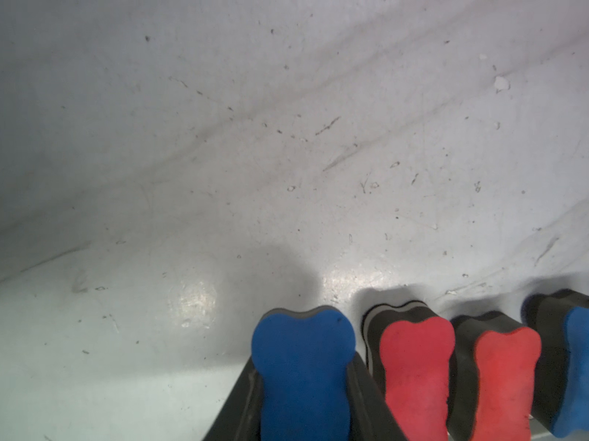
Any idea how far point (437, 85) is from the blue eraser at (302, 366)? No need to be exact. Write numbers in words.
One hundred nineteen millimetres
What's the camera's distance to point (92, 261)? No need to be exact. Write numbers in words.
One hundred three millimetres
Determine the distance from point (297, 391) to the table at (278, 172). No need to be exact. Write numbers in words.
Seventy-five millimetres
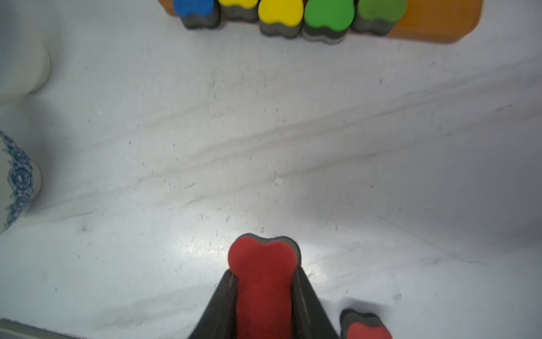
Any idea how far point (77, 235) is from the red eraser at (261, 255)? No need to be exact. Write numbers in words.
Two hundred thirty-four millimetres
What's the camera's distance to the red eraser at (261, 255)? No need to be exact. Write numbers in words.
Eighty-seven millimetres
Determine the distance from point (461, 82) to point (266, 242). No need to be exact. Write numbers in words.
Two hundred twenty-seven millimetres
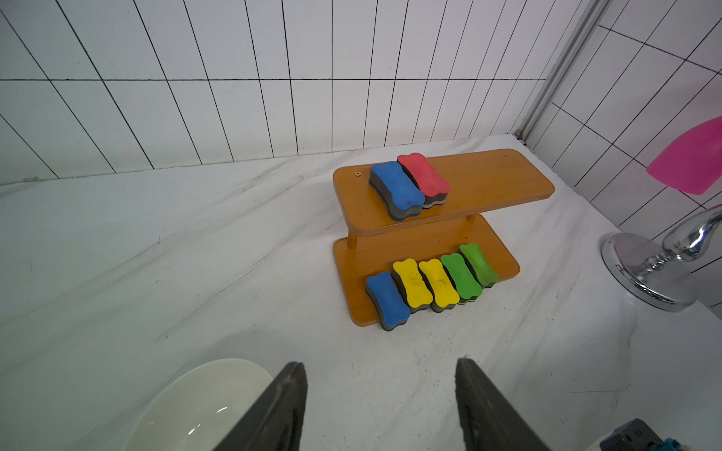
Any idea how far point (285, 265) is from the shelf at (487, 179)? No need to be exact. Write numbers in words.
Three hundred two millimetres
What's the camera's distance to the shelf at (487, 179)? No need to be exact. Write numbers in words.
Three hundred thirty millimetres
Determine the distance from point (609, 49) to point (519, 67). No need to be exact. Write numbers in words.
One hundred eighty-one millimetres
